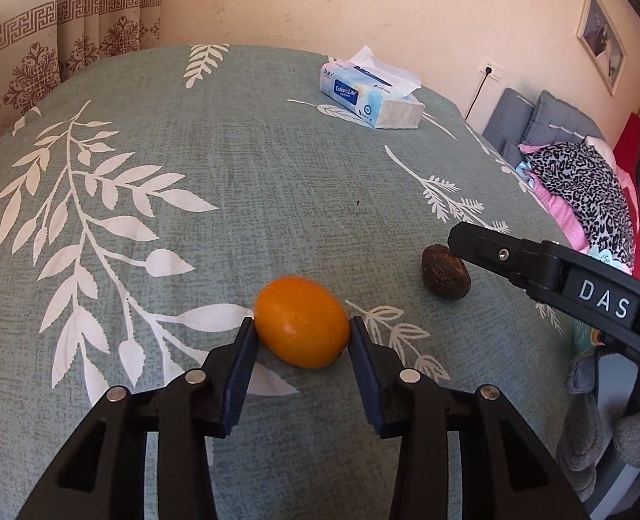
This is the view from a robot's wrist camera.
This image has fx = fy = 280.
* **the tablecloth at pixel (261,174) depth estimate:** 0.200 m
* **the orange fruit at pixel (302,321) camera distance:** 0.103 m
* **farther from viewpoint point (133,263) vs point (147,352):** point (133,263)
